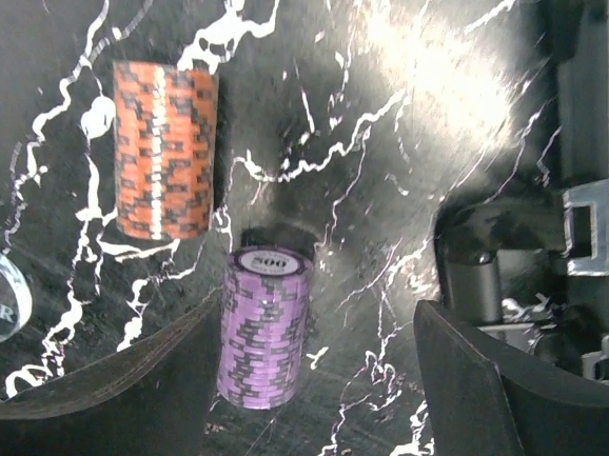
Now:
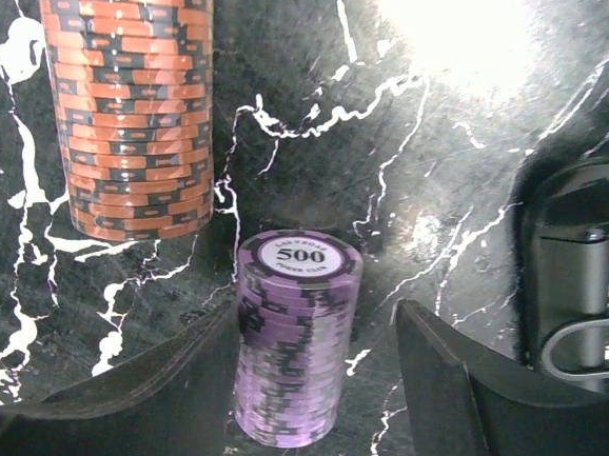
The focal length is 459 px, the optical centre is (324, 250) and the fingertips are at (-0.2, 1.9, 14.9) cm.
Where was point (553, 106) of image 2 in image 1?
[457, 167]
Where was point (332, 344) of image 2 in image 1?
[286, 326]
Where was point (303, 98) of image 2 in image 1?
[279, 154]
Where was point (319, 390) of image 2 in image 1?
[276, 362]
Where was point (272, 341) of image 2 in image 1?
[242, 319]
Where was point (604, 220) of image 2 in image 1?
[486, 247]
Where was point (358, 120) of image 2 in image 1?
[317, 171]
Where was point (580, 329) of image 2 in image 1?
[485, 333]
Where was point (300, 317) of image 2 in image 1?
[260, 301]
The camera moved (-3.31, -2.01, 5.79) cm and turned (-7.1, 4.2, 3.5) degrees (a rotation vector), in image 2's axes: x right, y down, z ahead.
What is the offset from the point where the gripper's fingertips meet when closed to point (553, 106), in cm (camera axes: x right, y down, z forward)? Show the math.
In image 1: (457, 167)
Lens distortion: small
With the camera's turn undone = (457, 167) rotated by (7.1, -4.2, -3.5) degrees = (418, 102)
Shift in x = 418 - 553 = -135 px
Pixels from centre = 418 - 324 = 94 px
Depth = (focal length × move right - pixels from centre × move ahead) / shift = (459 × (-3.31) - 94 × 5.79) / (-135) = (-1519.29 - 544.26) / (-135) = -2063.55 / (-135) = 15.3 cm
Right of the camera = (x - centre x) × depth / focal length = (553 - 324) × 15.3 / 459 = 7.6 cm
Down from the camera = (y - centre y) × depth / focal length = (106 - 250) × 15.3 / 459 = -4.8 cm
Offset = (right, down, depth) - fingertips = (7.6, -4.8, 15.3) - (-0.2, 1.9, 14.9) = (7.8, -6.7, 0.4) cm
If I closed now, would that point be between the fingertips? no
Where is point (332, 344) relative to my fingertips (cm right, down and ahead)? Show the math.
In image 1: (286, 326)
Lens distortion: small
With the camera's turn undone = (286, 326) rotated by (7.1, -4.2, -3.5) degrees = (256, 272)
Shift in x = 256 - 332 = -76 px
Pixels from centre = 256 - 324 = -68 px
Depth = (focal length × move right - pixels from centre × move ahead) / shift = (459 × (-3.31) - (-68) × 5.79) / (-76) = (-1519.29 - (-393.72)) / (-76) = -1125.57 / (-76) = 14.8 cm
Right of the camera = (x - centre x) × depth / focal length = (332 - 324) × 14.8 / 459 = 0.3 cm
Down from the camera = (y - centre y) × depth / focal length = (344 - 250) × 14.8 / 459 = 3.0 cm
Offset = (right, down, depth) - fingertips = (0.3, 3.0, 14.8) - (-0.2, 1.9, 14.9) = (0.5, 1.1, -0.1) cm
If I closed now, would that point be between the fingertips? yes
